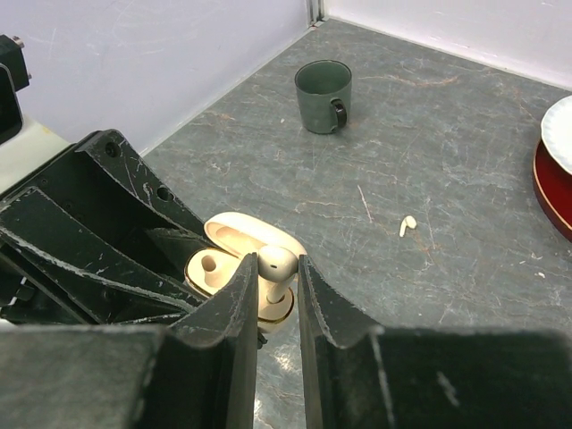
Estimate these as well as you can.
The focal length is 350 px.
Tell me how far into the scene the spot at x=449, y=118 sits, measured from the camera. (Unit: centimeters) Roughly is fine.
58 centimeters
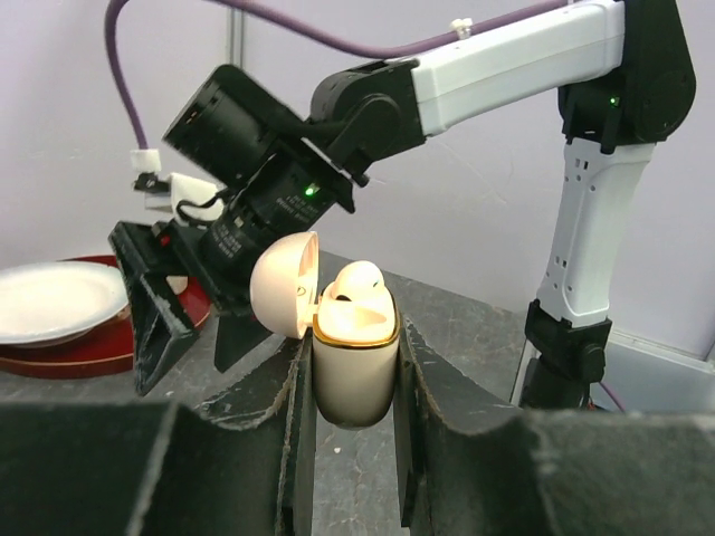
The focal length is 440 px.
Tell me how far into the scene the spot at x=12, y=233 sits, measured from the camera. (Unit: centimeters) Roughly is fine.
65 centimeters
